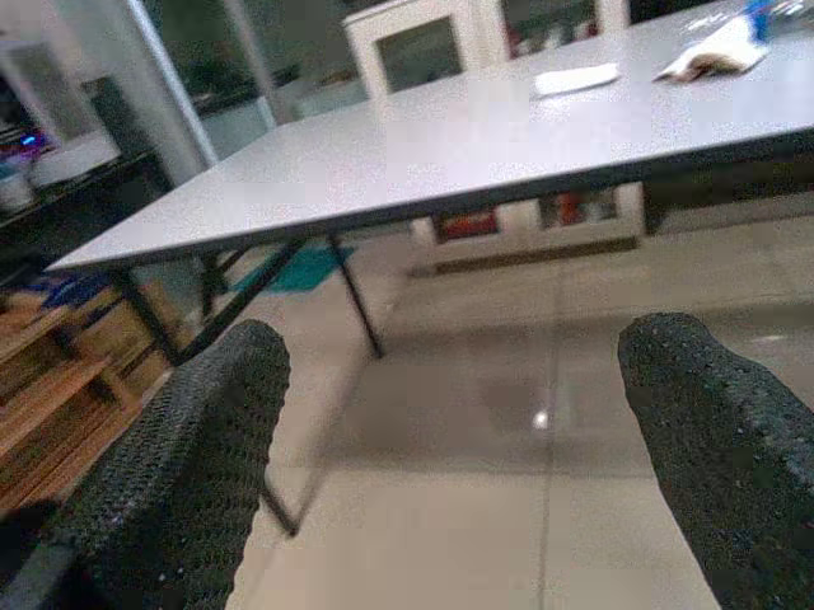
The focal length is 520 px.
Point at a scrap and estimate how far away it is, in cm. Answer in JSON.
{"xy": [575, 80], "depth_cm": 66.3}
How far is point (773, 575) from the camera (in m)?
0.061
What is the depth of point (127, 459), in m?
0.062
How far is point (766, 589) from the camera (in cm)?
6.3
